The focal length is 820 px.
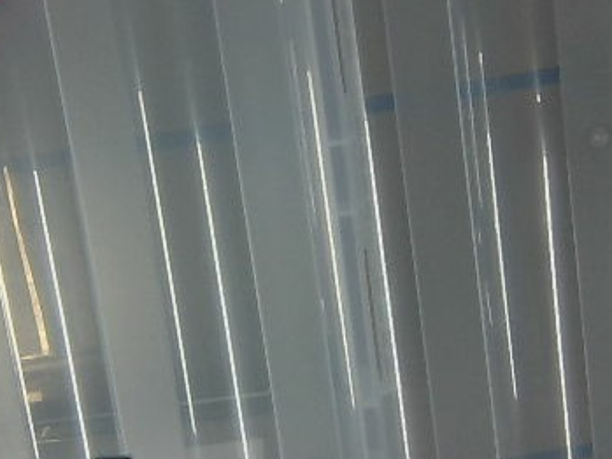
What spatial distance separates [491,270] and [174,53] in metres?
0.230

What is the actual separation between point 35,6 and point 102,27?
0.129 ft

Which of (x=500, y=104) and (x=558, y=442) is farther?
(x=558, y=442)

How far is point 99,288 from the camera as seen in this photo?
0.495 meters

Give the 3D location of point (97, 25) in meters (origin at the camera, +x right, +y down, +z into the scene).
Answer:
(-0.119, -0.117, 0.462)

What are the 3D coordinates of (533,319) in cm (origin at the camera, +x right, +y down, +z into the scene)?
(14.0, 5.5, 50.6)

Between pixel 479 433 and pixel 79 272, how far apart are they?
26.6 centimetres

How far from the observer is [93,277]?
494 mm

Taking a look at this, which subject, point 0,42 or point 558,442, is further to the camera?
point 558,442

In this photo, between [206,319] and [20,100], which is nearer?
[20,100]

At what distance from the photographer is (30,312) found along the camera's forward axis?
49.9cm

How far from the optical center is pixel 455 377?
512 millimetres

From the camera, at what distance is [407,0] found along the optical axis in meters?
0.465

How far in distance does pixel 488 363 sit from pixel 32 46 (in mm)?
332

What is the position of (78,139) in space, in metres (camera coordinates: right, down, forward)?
(-0.133, -0.053, 0.476)

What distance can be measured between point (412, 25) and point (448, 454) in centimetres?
26.8

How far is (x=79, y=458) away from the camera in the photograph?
519 mm

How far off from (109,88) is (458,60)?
20.4 cm

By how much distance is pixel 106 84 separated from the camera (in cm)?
46.9

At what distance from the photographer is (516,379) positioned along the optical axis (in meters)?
0.513

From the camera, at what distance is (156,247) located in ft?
1.611
